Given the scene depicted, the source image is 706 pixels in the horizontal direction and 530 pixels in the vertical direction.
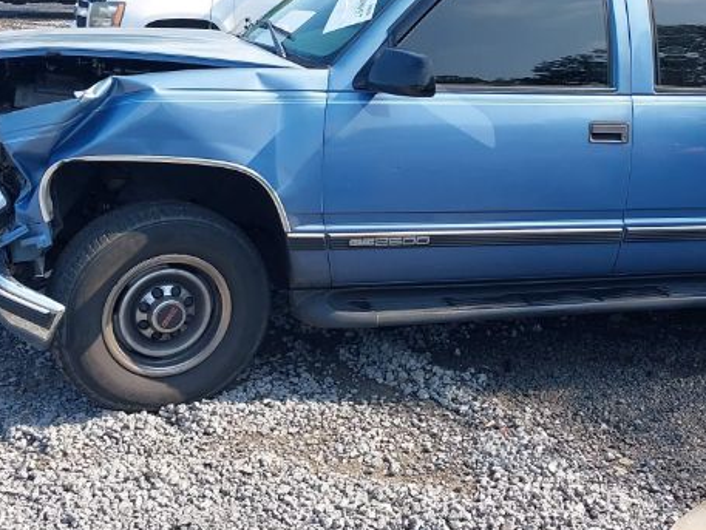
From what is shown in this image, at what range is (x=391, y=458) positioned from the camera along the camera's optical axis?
4236mm

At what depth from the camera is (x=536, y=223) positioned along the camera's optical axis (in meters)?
4.64

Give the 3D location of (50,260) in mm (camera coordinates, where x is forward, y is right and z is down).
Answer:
(4484, -1224, -25)

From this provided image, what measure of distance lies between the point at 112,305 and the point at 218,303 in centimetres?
42

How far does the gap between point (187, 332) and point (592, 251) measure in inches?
71.7

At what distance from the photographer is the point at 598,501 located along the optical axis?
392 cm

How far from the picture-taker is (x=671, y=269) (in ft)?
16.3

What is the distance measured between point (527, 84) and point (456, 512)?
1.87 meters

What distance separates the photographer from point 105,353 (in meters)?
4.35

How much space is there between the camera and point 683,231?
15.9 feet

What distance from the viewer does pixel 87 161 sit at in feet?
13.8

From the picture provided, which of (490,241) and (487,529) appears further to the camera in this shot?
(490,241)

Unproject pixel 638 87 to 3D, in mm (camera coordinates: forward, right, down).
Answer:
(4681, 1298, -807)

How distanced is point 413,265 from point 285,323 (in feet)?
3.48

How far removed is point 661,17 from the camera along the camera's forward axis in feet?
15.7

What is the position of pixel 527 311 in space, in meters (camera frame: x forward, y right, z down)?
(4.66, 0.77, 0.21)

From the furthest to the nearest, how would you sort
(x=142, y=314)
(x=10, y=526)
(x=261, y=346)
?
1. (x=261, y=346)
2. (x=142, y=314)
3. (x=10, y=526)

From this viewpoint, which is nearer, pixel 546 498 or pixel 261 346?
pixel 546 498

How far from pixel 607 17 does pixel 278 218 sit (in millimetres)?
1756

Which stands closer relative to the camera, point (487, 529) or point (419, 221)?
point (487, 529)

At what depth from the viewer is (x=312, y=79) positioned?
436 cm

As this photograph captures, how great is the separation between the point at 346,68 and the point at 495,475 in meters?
1.74

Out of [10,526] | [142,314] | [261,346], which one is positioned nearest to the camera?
[10,526]
